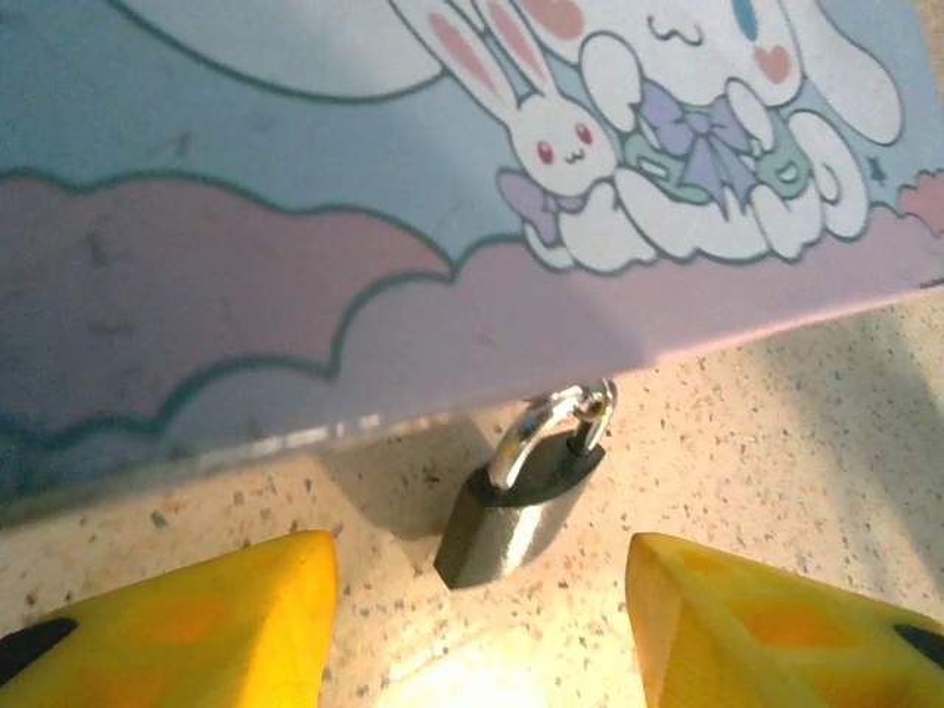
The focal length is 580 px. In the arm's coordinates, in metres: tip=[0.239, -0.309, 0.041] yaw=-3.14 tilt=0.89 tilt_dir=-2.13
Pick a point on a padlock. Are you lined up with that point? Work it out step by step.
Padlock: pixel (516, 500)
Going straight down, the gripper lands at: (399, 549)
Offset right in the image ≈ 0.008 m
Offset up in the image ≈ 0.010 m
Image right, in the arm's axes = (cos(yaw), sin(yaw)) = (cos(-3.14), sin(-3.14)) = (-1.000, -0.002)
Image up, in the arm's axes = (-sin(yaw), cos(yaw)) = (0.002, -1.000)
Move = offset right × image right + offset up × image up = 0.008 × (-1.000, -0.002) + 0.010 × (0.002, -1.000) = (-0.008, -0.010) m
New position = tip + move = (0.239, -0.309) + (-0.008, -0.010) = (0.231, -0.319) m
Length of the move = √((-0.008)² + (-0.010)²) = 0.013 m
Lined up (within 0.02 m)? 0.013 < 0.02, so yes
